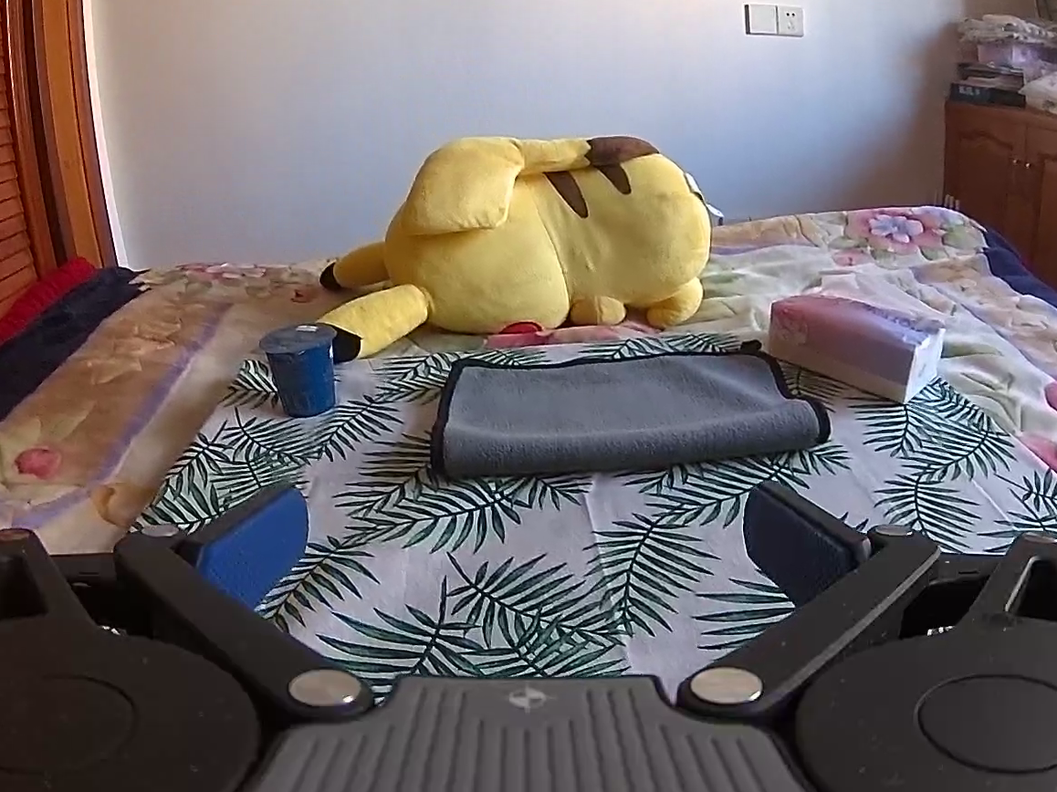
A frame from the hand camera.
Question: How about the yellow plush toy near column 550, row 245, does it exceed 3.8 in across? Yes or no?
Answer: yes

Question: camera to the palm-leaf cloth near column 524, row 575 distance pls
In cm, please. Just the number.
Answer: 35.7

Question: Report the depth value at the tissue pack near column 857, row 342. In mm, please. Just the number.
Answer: 529

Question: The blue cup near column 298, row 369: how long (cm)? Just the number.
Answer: 7.7

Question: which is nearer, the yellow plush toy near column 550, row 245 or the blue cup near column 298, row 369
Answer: blue cup

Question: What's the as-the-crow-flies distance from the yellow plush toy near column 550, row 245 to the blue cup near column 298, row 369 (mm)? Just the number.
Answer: 319

